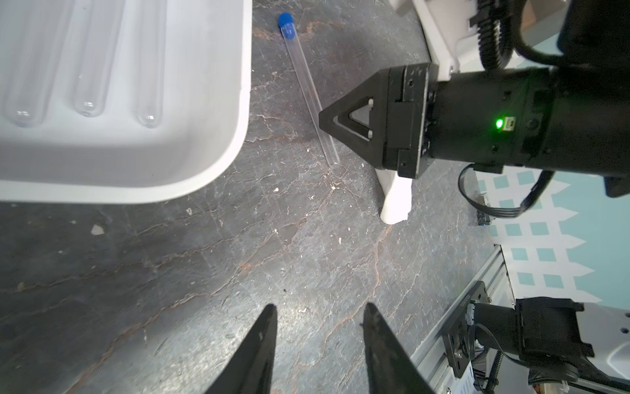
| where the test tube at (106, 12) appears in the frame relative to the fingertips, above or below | above |
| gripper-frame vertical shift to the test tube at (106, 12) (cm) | up: 12.0 |
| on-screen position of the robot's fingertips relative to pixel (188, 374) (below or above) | above |
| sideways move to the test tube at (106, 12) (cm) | left: 13.6 |
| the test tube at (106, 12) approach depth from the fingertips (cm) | 11.2 |
